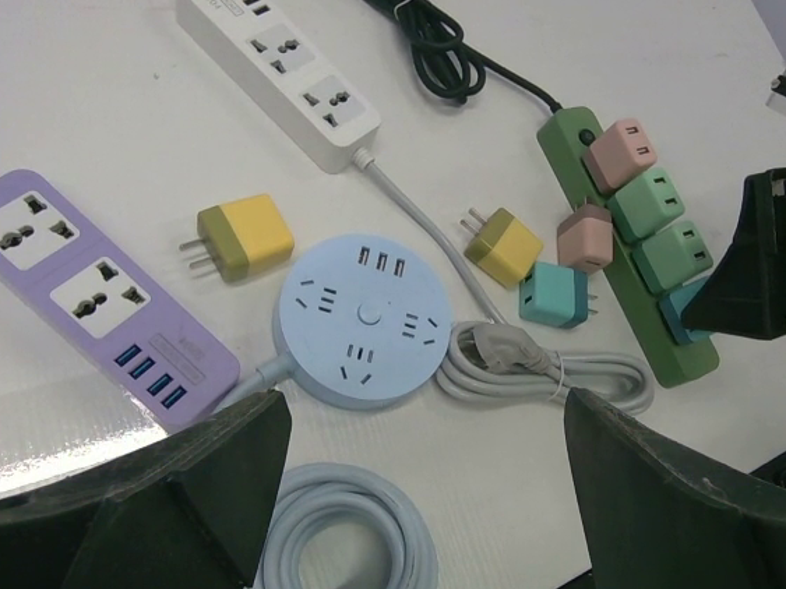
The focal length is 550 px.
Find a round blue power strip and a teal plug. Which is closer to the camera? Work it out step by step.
Round blue power strip: pixel (363, 314), depth ≈ 32.9 cm
Teal plug: pixel (553, 293), depth ≈ 39.6 cm
Depths: 32.9 < 39.6
Closer to the camera: round blue power strip
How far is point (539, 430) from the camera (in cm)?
38.6
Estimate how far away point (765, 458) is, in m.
0.463
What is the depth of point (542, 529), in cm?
36.5
